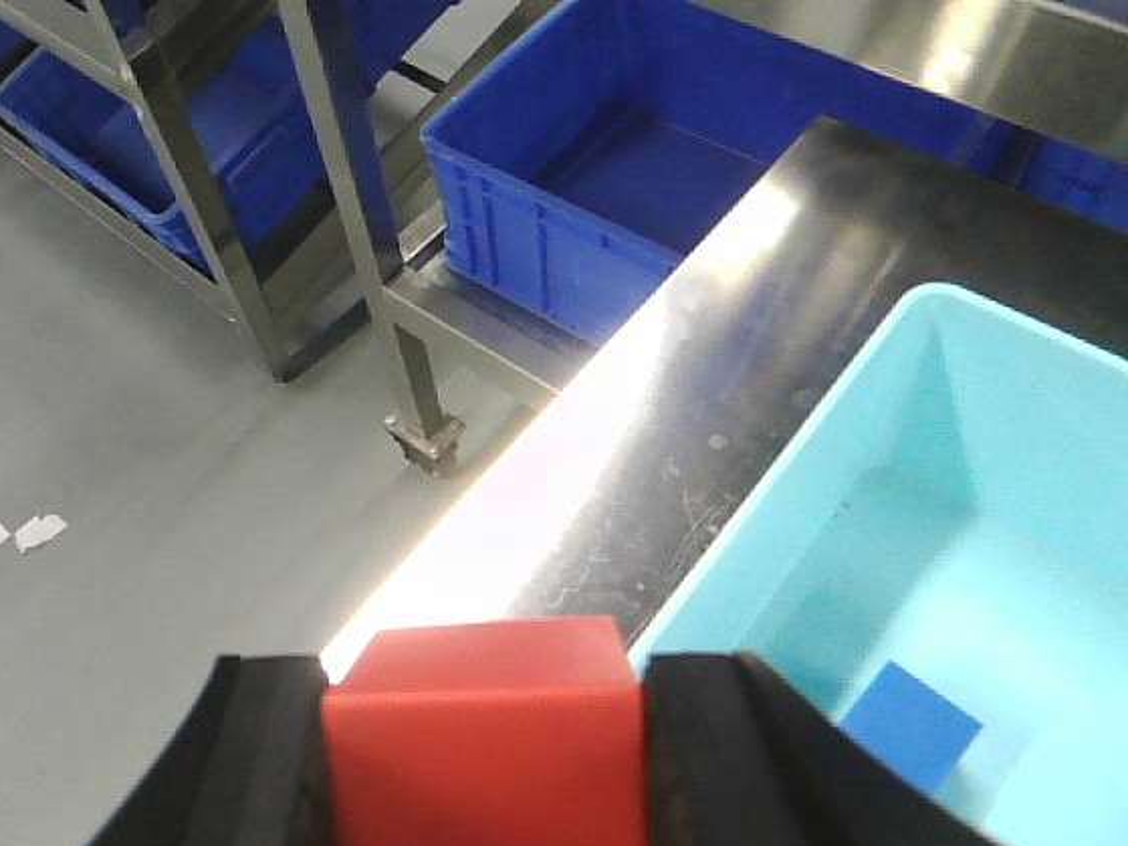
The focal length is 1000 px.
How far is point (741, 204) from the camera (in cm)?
53.1
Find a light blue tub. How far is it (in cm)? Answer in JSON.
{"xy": [937, 507], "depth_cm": 41.0}
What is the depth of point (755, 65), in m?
0.961
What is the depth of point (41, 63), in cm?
148.4
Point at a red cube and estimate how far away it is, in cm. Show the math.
Position in the image: (483, 790)
Opposite edges: (333, 798), (644, 791)
Size in the image = sqrt((644 - 333)^2 + (798 - 791)^2) = 311 px
True size: about 3.2 cm
Distance from the camera = focal length * true size / size in the image = 1000 * 3.2 / 311 = 10.3 cm
